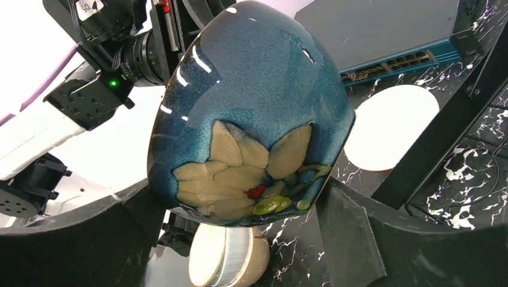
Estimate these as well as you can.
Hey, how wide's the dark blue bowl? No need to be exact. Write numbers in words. seven centimetres
